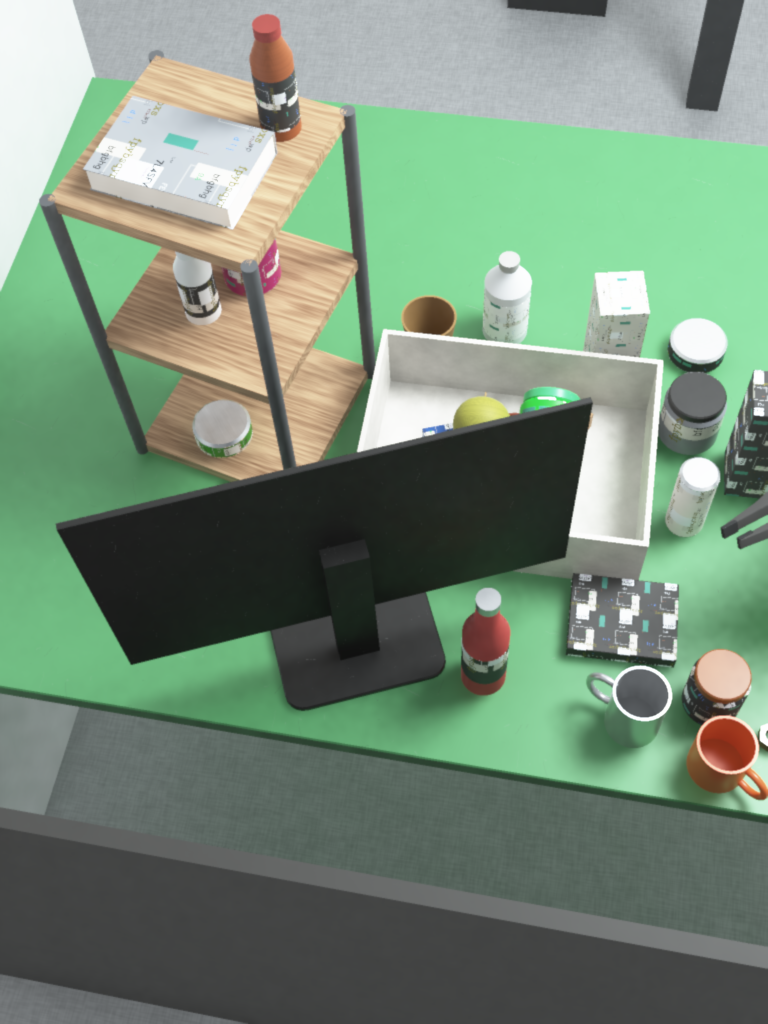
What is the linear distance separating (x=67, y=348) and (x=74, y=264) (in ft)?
1.604

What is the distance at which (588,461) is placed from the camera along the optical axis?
184.8 cm

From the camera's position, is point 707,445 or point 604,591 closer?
point 604,591

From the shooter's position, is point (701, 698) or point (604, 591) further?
point (604, 591)

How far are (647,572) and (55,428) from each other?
35.48 inches

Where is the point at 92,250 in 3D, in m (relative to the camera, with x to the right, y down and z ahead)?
(-0.480, -0.431, 2.093)

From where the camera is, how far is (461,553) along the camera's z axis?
1.581m

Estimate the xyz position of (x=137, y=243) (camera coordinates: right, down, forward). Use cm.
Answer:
(-40.7, -44.3, 209.6)

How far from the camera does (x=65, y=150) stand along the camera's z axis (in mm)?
2209

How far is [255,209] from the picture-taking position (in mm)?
1419

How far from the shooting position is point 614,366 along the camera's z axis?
1808 millimetres

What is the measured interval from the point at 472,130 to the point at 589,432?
2.120 ft

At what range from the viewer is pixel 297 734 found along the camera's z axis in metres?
1.663

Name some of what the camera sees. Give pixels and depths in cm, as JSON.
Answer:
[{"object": "mug", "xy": [637, 700], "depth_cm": 166.3}]

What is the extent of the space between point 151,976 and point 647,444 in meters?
1.161

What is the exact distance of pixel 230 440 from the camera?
183.3 centimetres

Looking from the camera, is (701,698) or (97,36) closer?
(701,698)

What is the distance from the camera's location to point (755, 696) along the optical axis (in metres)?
1.663
